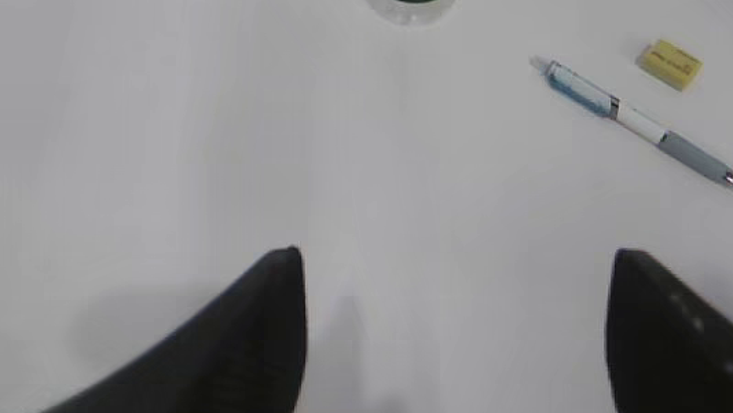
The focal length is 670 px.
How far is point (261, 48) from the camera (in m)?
0.439
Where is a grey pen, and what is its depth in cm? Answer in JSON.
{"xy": [607, 106], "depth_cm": 41.6}
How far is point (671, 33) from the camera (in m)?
0.462
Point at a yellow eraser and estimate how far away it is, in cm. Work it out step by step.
Pixel: (667, 62)
Opposite edges: (646, 50), (693, 78)
Size in the image = √((693 − 646)² + (78 − 50)²) = 55 px
Actual size ≈ 3.4 cm
Distance from the camera = focal length × actual size ÷ size in the image = 670 × 3.4 ÷ 55 = 41.4 cm
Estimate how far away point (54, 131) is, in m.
0.398
